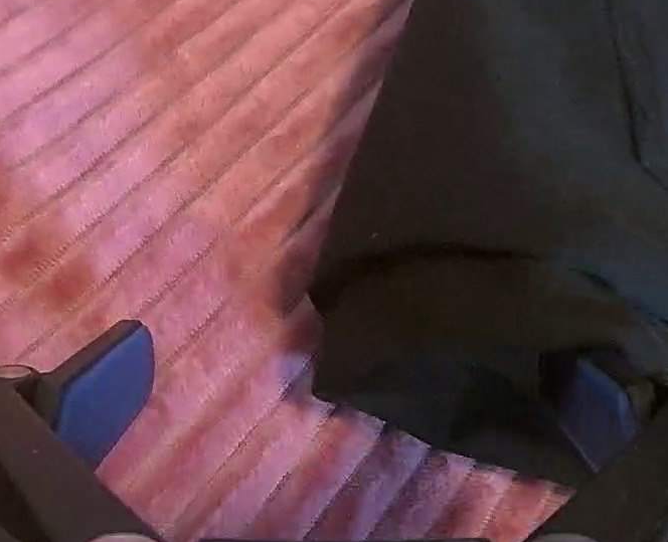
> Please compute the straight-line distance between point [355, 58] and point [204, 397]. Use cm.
Close to 11.6 cm.
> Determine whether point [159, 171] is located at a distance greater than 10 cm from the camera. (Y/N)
Y
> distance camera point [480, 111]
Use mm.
I'd estimate 200 mm.
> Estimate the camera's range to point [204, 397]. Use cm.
Estimated at 17.6 cm.
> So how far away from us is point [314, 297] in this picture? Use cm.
Looks like 18.4 cm.
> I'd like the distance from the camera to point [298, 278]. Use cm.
Approximately 19.6 cm.
